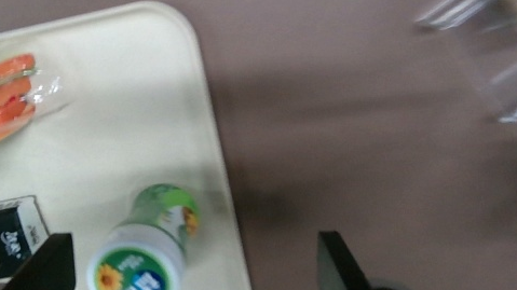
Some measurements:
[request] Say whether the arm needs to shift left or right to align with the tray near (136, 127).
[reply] left
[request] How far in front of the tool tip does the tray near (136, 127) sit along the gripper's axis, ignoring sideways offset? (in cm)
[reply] 15.0 centimetres
